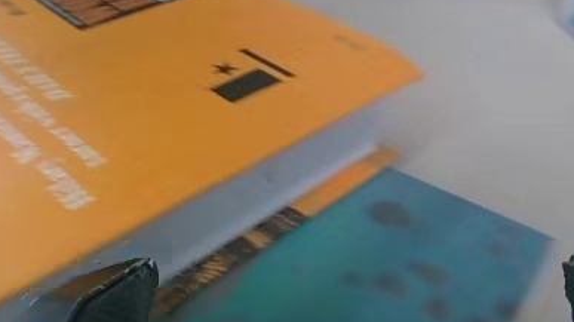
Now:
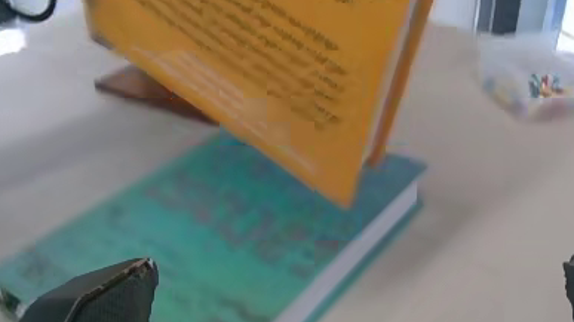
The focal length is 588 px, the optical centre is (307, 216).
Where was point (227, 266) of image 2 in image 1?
out of view
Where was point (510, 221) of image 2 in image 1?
out of view
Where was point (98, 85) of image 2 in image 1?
out of view
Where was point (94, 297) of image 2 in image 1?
on the gripper
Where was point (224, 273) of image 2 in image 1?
out of view
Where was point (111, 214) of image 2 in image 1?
out of view
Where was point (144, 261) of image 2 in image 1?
on the gripper
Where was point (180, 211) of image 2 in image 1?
out of view
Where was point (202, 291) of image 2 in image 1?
out of view
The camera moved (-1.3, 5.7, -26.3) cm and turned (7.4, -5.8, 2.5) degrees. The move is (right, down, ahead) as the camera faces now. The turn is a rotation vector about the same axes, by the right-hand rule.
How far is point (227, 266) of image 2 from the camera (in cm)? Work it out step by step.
Same point in image 1: out of view, so can't triangulate
Depth ≈ 32.8 cm
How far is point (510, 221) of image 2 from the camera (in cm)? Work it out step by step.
Same point in image 1: out of view, so can't triangulate
Depth ≈ 39.9 cm
